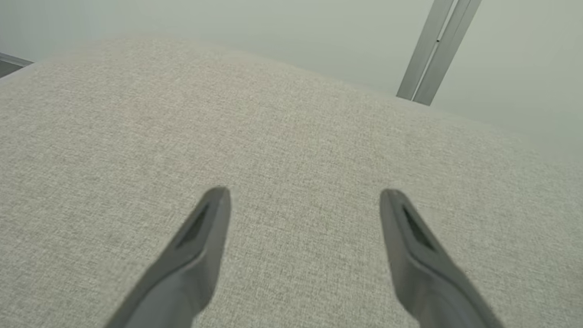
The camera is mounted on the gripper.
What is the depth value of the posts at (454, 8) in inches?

26.1

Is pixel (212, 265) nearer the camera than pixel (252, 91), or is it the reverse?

pixel (212, 265)

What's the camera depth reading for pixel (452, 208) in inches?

11.1

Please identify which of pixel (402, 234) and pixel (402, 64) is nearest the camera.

pixel (402, 234)

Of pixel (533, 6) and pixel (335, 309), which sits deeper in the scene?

pixel (533, 6)

